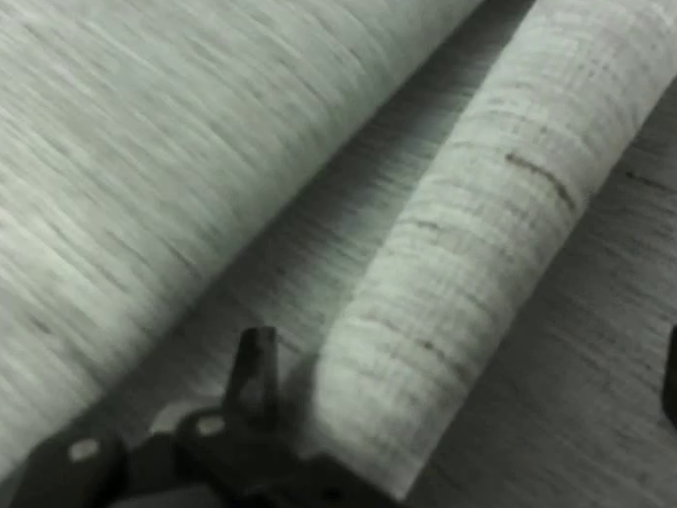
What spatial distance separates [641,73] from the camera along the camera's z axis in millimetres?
163

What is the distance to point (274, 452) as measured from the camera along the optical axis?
0.105 meters

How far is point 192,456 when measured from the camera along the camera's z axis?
0.109m

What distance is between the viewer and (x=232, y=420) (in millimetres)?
117

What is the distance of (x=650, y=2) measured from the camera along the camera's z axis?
0.539 feet

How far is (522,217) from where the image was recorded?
0.152 m

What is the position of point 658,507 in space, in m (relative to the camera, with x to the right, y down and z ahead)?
(0.069, 0.055, 0.157)

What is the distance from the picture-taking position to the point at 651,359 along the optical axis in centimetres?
17.8

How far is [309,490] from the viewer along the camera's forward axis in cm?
9.2

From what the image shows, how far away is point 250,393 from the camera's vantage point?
0.128 meters
